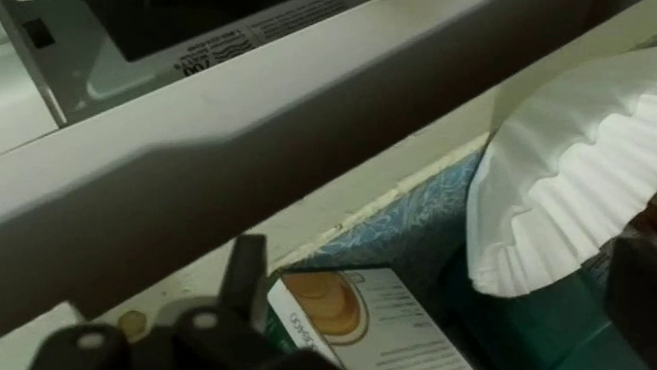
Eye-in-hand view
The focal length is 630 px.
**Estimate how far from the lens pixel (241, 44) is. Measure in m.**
0.309 m from the camera.

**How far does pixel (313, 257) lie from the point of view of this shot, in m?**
It's about 0.262 m away.

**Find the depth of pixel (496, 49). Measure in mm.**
It's 436 mm away.

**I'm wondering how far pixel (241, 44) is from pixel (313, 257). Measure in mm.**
~115 mm

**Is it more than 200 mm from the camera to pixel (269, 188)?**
yes

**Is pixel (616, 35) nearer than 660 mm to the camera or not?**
yes

